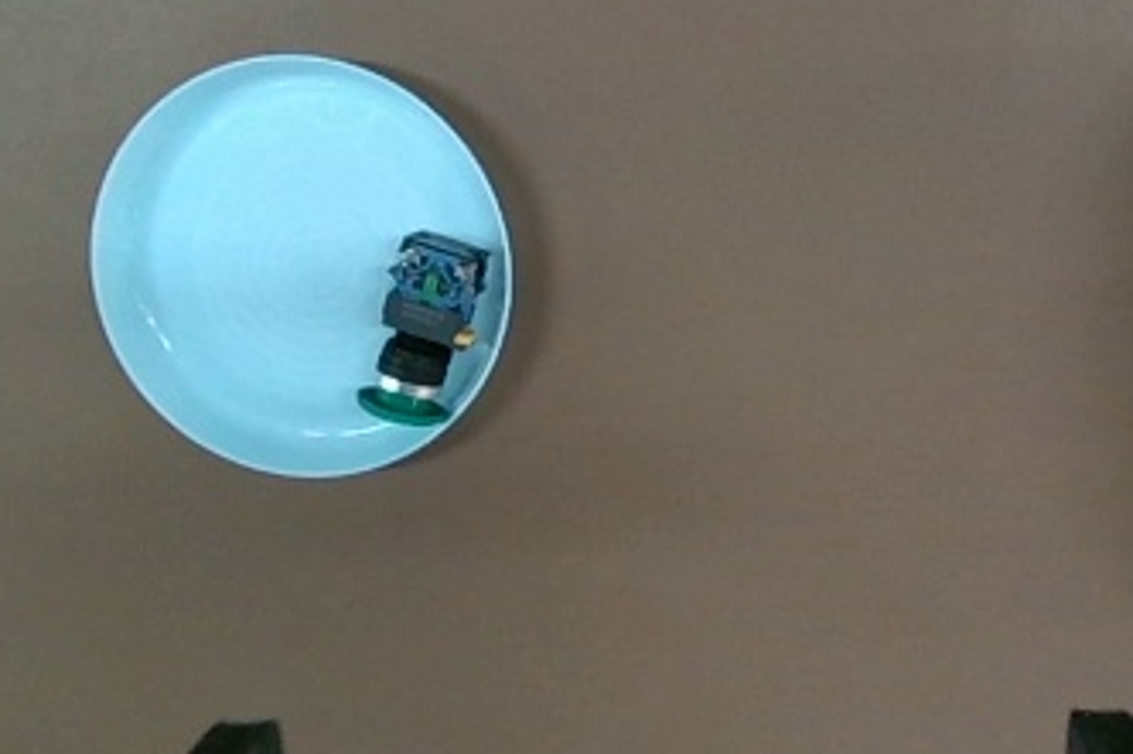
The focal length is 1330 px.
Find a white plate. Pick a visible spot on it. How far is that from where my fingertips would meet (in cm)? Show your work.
Where the fingertips would meet: pixel (685, 740), depth ≈ 16.4 cm
White plate: pixel (261, 199), depth ≈ 57.5 cm
Forward = object depth − fingertip depth = 57.5 − 16.4 = 41.1 cm
Right of the fingertips ≈ -21.1 cm
Down from the fingertips ≈ -8.0 cm
Total distance = √(forward² + right² + down²) = √(41.1² + (-21.1)² + (-8.0)²) = 46.9 cm
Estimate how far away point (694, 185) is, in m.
0.566
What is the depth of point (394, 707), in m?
0.609
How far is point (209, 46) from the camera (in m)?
0.568
